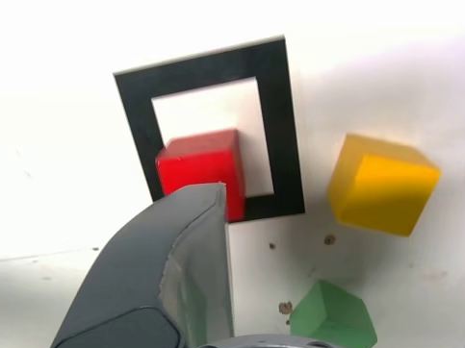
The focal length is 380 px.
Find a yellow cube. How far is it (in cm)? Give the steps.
Pixel: (384, 181)
Opposite edges: (332, 175), (429, 196)
Apparent span = sqrt((429 - 332)^2 + (196 - 175)^2) = 99 px
Actual span: about 5.4 cm
Depth = focal length * actual span / apparent span = 380 * 5.4 / 99 = 20.7 cm
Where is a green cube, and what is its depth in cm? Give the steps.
Pixel: (331, 315)
Opposite edges: (297, 304), (372, 324)
Apparent span = sqrt((372 - 297)^2 + (324 - 304)^2) = 78 px
Actual span: about 5.2 cm
Depth = focal length * actual span / apparent span = 380 * 5.2 / 78 = 25.3 cm
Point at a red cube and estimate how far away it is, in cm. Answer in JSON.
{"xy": [202, 159], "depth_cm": 19.1}
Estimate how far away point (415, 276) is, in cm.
26.2
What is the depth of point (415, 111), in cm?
21.0
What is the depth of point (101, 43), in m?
0.207
